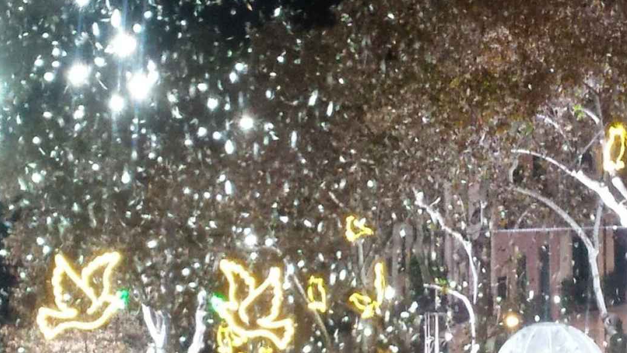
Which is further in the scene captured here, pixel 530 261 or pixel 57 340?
pixel 530 261

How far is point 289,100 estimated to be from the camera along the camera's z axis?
24.8 meters

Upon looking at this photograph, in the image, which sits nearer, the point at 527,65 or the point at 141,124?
the point at 527,65

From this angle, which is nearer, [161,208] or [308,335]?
[161,208]

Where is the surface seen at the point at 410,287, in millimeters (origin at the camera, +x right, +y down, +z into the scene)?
(2666, 3039, 39215)

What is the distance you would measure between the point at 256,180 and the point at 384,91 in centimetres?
337

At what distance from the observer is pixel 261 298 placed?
73.8 ft

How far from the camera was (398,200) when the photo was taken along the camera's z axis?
2521 centimetres

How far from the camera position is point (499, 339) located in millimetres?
30632

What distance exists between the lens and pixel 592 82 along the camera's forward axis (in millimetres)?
19408

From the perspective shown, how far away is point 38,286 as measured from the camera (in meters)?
28.8

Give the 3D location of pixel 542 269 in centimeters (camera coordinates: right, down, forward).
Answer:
(616, 250, 3825)

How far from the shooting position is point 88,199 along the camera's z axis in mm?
23443

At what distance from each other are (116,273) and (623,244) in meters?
14.1

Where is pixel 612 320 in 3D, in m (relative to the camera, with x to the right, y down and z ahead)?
(6.31, 3.03, 29.89)

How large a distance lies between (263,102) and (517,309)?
13.4m

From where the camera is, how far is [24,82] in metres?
23.3

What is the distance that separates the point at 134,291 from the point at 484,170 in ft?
22.4

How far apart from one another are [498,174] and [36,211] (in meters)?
8.12

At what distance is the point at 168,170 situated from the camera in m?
23.2

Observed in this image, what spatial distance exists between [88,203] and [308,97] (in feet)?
13.8

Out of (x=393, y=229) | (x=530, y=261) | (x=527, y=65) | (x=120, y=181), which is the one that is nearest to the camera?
(x=527, y=65)

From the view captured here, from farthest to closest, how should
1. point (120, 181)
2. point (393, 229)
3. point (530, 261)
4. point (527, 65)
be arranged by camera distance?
point (530, 261), point (393, 229), point (120, 181), point (527, 65)
